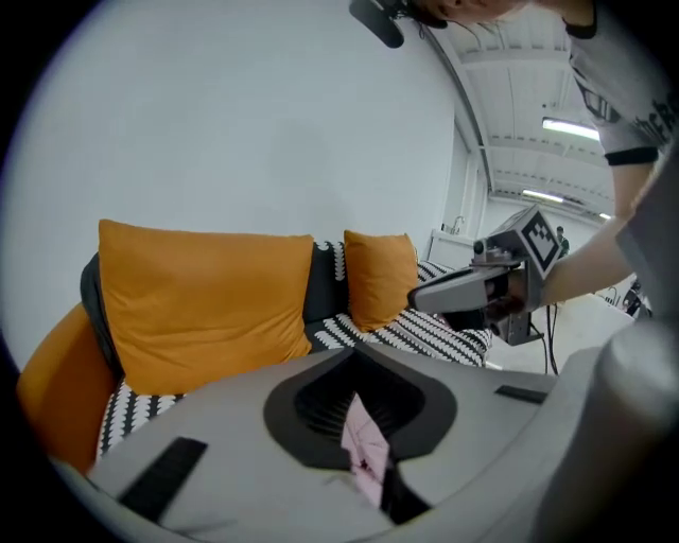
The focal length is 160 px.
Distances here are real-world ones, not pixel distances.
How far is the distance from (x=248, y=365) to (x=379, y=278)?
0.455 meters

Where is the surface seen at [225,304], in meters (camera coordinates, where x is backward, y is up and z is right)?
(-0.283, -0.067, -0.247)

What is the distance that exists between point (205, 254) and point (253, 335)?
0.202 metres

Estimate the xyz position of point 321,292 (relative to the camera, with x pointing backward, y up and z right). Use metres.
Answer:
(-0.548, -0.068, -0.079)

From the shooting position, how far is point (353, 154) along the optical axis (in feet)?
2.011

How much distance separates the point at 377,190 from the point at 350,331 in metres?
0.678

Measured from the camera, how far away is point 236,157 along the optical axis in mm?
374

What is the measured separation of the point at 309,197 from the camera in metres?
0.569

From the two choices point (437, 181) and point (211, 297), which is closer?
point (211, 297)

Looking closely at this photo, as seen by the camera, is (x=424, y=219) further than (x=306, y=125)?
Yes

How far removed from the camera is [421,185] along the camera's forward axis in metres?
0.985

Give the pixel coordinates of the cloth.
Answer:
(364,445)

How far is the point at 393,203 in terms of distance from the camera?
85.2cm

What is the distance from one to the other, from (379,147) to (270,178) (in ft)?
1.894

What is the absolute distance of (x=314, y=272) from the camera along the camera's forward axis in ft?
1.689

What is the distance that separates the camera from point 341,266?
22.53 inches

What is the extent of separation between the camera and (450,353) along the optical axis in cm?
46.3

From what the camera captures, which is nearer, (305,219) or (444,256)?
(305,219)
